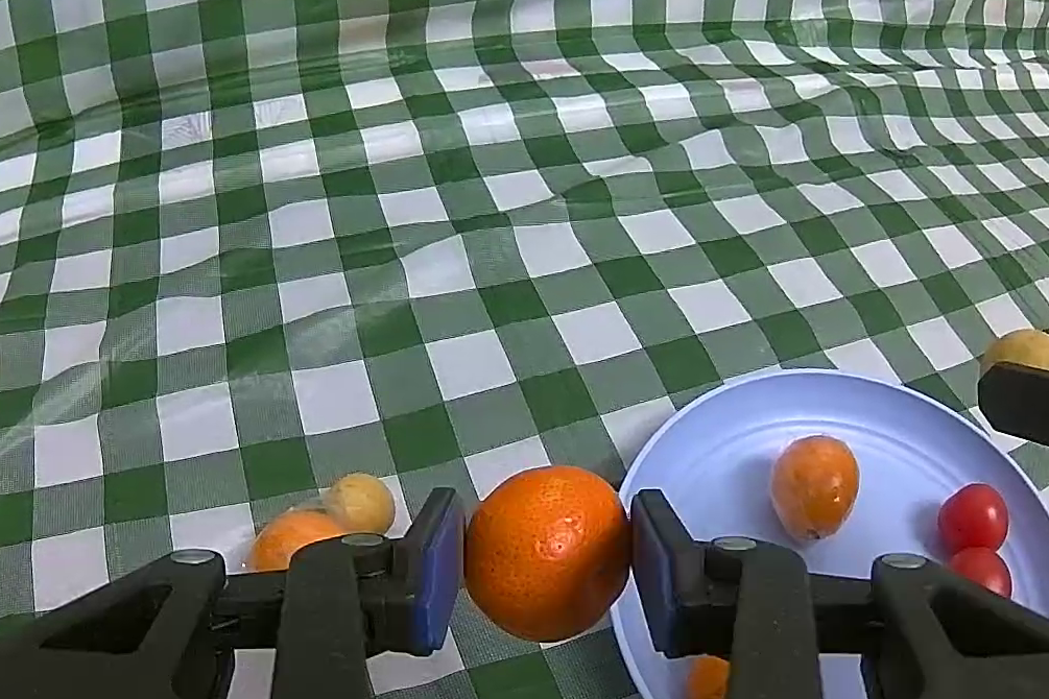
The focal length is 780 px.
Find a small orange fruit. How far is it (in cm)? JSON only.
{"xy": [547, 548], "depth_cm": 13.7}
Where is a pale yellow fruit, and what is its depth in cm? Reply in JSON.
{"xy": [355, 501], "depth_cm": 27.3}
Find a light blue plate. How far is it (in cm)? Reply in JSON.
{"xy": [715, 450], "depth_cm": 31.5}
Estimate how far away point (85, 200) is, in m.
0.394
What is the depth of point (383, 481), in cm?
30.7
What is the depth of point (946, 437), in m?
0.317
